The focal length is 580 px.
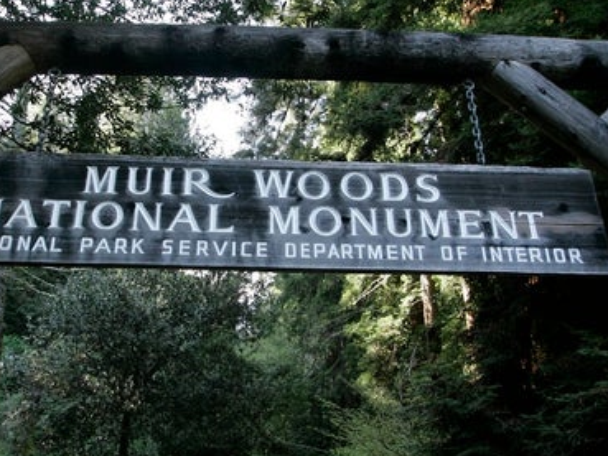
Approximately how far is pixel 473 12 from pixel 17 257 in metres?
7.59

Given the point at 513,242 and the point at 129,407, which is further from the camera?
the point at 129,407

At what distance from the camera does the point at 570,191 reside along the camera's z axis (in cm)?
263

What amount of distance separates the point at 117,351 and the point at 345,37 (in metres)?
8.98

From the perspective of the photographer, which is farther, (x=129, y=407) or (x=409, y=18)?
(x=129, y=407)

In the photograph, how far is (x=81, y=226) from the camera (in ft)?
7.33

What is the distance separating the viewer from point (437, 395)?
6.37m

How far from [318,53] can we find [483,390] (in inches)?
187

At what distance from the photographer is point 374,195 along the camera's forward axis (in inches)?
97.8

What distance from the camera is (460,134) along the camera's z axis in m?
7.17

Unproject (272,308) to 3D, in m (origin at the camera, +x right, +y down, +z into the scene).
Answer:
(-0.76, 1.92, 13.71)

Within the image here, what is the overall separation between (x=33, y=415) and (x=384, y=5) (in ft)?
30.1

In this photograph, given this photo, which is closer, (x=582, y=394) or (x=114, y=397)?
(x=582, y=394)

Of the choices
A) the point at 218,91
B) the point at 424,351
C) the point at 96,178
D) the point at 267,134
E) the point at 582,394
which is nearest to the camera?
the point at 96,178

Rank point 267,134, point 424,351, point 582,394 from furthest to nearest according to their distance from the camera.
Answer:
1. point 267,134
2. point 424,351
3. point 582,394

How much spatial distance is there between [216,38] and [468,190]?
51.5 inches

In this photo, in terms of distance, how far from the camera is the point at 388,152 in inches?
333

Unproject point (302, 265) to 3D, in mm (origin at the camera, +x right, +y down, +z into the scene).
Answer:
(-9, 148, 2258)

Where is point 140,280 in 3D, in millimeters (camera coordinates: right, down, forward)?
(-3167, 1025, 10953)

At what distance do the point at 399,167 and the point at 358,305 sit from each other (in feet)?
27.0

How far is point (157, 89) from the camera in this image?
582 cm

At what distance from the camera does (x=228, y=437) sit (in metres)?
11.5

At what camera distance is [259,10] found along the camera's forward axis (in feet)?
19.1
